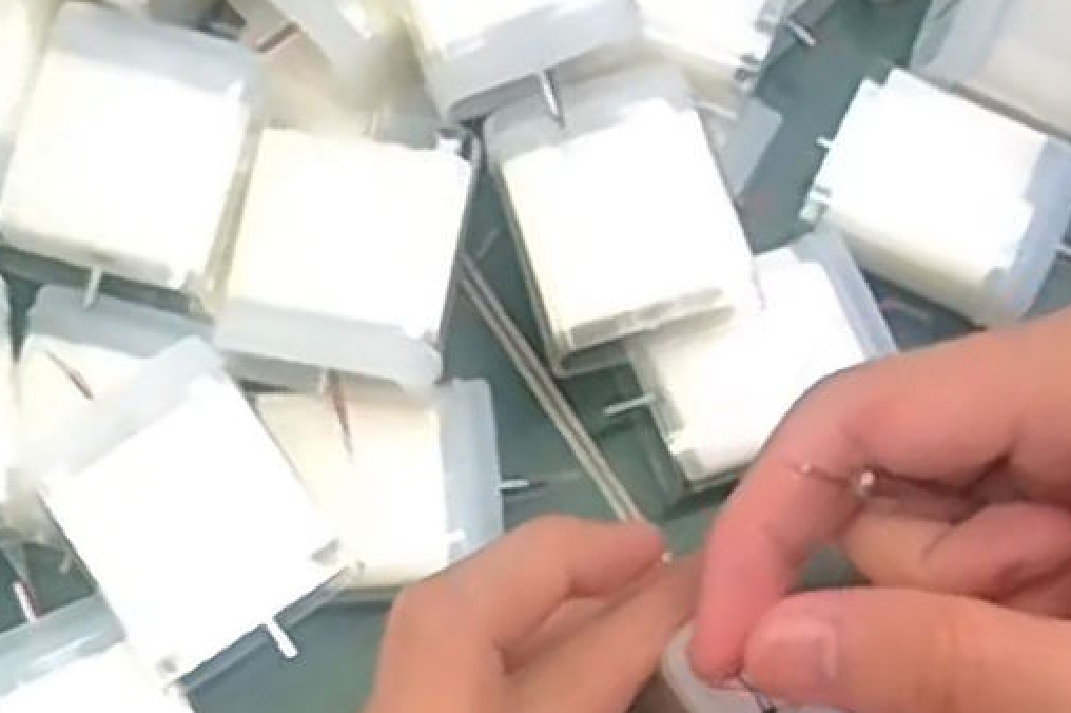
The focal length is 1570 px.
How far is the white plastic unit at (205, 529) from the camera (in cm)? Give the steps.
Endpoints: (119, 380), (295, 652)
True size ≈ 5.9 cm
Size in pixels = √((295 − 119)² + (652 − 380)²) = 324 px
Distance from the camera = focal length × true size / size in pixels = 1570 × 5.9 / 324 = 28.6 cm
